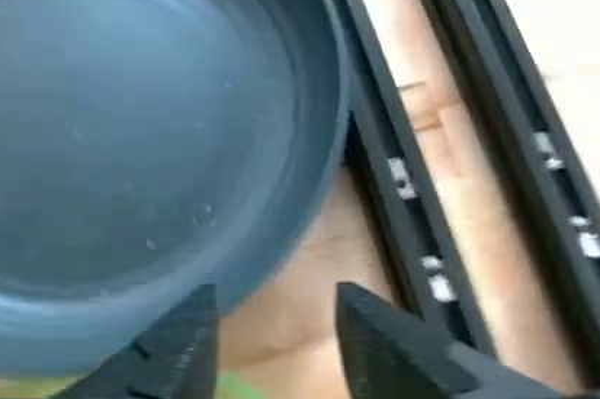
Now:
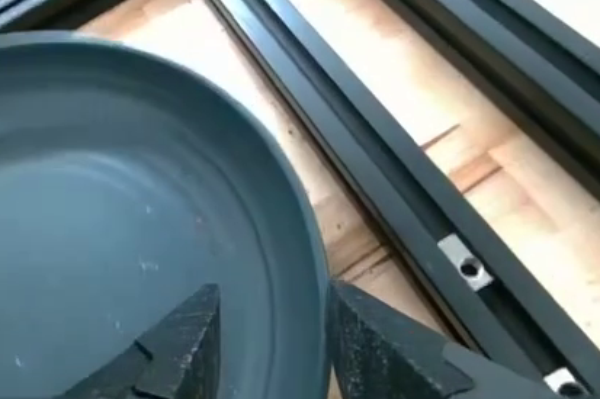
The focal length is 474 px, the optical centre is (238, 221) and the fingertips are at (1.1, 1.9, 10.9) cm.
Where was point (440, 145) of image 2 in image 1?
[408, 92]
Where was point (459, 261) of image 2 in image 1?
[397, 176]
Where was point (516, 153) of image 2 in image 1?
[454, 116]
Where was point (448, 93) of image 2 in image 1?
[424, 55]
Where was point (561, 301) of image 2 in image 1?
[450, 223]
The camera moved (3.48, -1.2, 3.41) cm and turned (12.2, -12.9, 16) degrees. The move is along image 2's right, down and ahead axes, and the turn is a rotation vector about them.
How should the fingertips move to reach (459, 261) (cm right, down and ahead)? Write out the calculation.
In image 1: (397, 176)
Lens distortion: small
Without the rotation = (397, 176) rotated by (-12.2, 12.9, -16) degrees = (518, 215)
Disparity in x = 518 - 459 = 59 px
Pixels from centre = 518 - 238 = 280 px
Depth = (focal length * move right - pixels from centre * move ahead) / disparity = (474 * 3.48 - 280 * 3.41) / 59 = (1649.52 - 954.8) / 59 = 694.72 / 59 = 11.8 cm
Right of the camera = (x - centre x) * depth / focal length = (459 - 238) * 11.8 / 474 = 5.5 cm
Down from the camera = (y - centre y) * depth / focal length = (261 - 221) * 11.8 / 474 = 1.0 cm
Offset = (right, down, depth) - fingertips = (5.5, 1.0, 11.8) - (1.1, 1.9, 10.9) = (4.4, -0.9, 0.9) cm
Between the fingers? maybe
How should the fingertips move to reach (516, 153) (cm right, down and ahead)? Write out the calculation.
In image 1: (454, 116)
Lens distortion: small
Without the rotation = (454, 116) rotated by (-12.2, 12.9, -16) degrees = (558, 135)
Disparity in x = 558 - 516 = 42 px
Pixels from centre = 558 - 238 = 320 px
Depth = (focal length * move right - pixels from centre * move ahead) / disparity = (474 * 3.48 - 320 * 3.41) / 42 = (1649.52 - 1091.2) / 42 = 558.32 / 42 = 13.3 cm
Right of the camera = (x - centre x) * depth / focal length = (516 - 238) * 13.3 / 474 = 7.8 cm
Down from the camera = (y - centre y) * depth / focal length = (153 - 221) * 13.3 / 474 = -1.9 cm
Offset = (right, down, depth) - fingertips = (7.8, -1.9, 13.3) - (1.1, 1.9, 10.9) = (6.7, -3.8, 2.4) cm
Between the fingers? no
